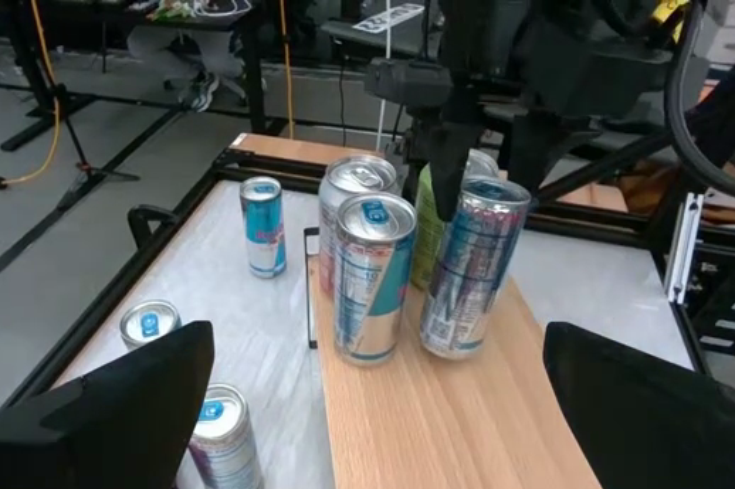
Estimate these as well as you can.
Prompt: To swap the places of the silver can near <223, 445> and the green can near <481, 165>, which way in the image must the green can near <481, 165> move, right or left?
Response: Left.

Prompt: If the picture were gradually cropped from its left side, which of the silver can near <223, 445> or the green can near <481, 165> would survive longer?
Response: The green can.

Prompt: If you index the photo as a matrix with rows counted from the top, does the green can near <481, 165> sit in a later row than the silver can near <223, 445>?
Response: No.

